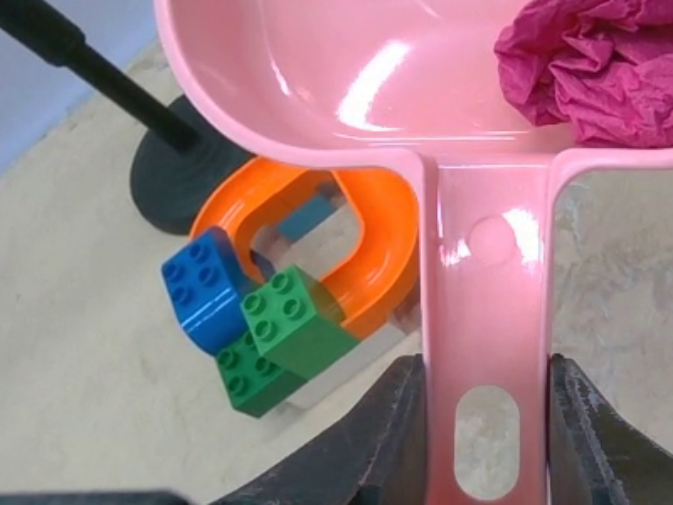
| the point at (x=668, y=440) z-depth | 11 inches |
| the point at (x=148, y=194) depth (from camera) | 20 inches |
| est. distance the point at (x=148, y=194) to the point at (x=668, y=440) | 14 inches |
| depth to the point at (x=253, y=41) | 7 inches |
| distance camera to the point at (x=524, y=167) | 5 inches |
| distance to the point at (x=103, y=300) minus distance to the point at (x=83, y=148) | -4 inches |
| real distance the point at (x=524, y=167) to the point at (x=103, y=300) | 16 inches |
